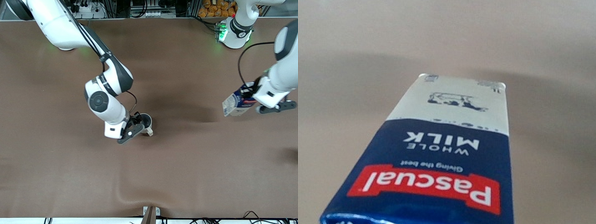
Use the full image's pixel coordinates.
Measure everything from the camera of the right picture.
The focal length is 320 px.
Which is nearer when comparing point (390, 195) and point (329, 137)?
point (390, 195)

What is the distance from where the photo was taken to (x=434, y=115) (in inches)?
6.76

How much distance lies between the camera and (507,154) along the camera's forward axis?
0.466ft

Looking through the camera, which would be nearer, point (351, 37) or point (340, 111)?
point (351, 37)

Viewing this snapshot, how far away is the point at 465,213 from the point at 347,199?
1.56 inches

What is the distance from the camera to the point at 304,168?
1.633 feet

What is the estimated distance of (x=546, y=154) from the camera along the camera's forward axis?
1.549 feet

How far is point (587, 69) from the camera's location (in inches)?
16.88

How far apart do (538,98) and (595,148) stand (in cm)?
11.7

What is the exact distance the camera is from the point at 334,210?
104mm

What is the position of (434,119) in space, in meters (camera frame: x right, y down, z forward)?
(-0.006, 0.004, 0.168)

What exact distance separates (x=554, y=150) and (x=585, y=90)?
9.7cm

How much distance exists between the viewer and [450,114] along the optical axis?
17.5cm

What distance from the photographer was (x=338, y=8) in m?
0.416

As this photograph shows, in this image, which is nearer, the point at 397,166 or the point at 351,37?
the point at 397,166

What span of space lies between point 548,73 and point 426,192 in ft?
1.181

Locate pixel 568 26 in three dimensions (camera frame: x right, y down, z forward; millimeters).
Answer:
(155, -109, 412)
